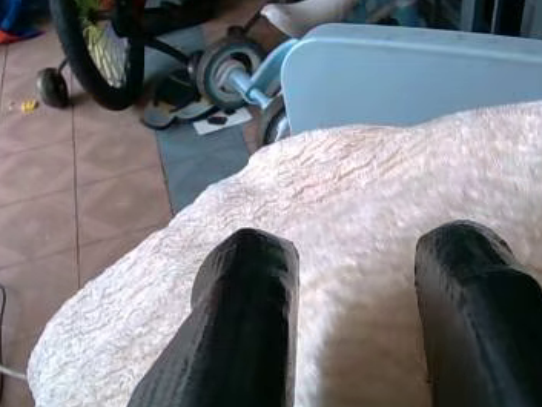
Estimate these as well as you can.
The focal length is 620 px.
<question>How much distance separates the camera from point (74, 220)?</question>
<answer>1.236 m</answer>
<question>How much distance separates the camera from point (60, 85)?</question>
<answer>1.500 m</answer>
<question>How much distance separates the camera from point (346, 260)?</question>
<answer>0.118 m</answer>
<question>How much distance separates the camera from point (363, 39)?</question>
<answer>0.376 m</answer>
